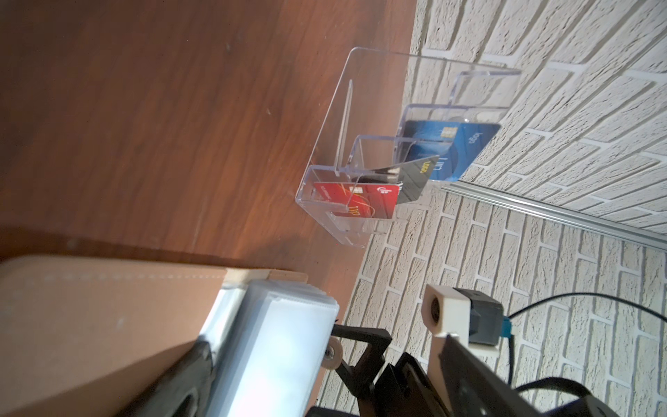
> If this image were displayed mirrored, would the blue card seen at (458, 152) show up on the right or left half?
left
> Moving the blue card seen at (458, 152) the least distance sideways to touch a side border, which border, left or right, would it touch?
right
